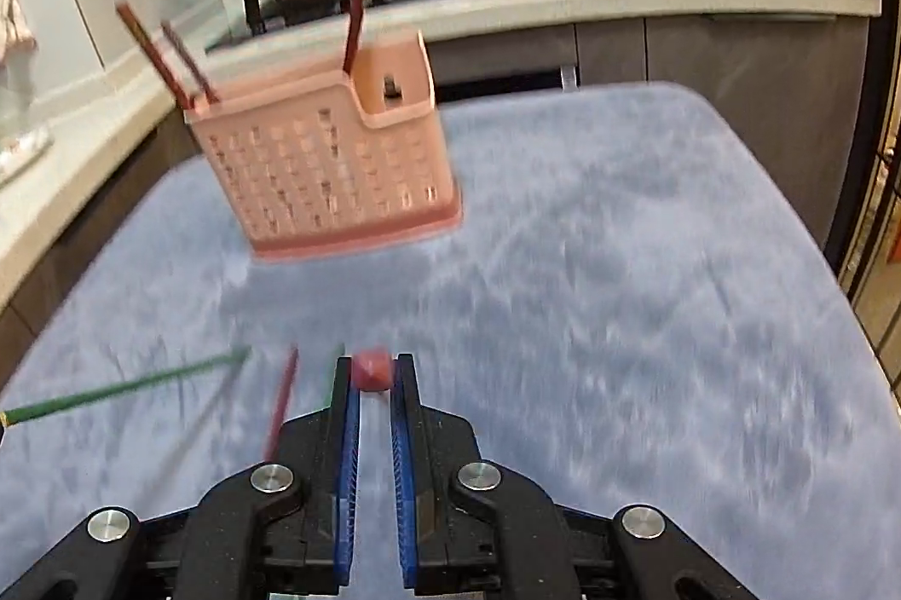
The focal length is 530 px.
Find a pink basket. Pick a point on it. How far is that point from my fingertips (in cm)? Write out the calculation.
Where the fingertips would meet: at (382, 390), depth ≈ 12.9 cm
Pink basket: at (323, 175), depth ≈ 39.6 cm
Ahead = object depth − fingertip depth = 39.6 − 12.9 = 26.7 cm
Right of the fingertips ≈ -4.2 cm
Down from the fingertips ≈ -8.9 cm
Distance = √(ahead² + right² + down²) = √(26.7² + (-4.2)² + (-8.9)²) = 28.5 cm
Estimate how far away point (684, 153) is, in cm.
41.3
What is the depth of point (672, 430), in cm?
23.2
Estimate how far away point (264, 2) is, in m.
1.018
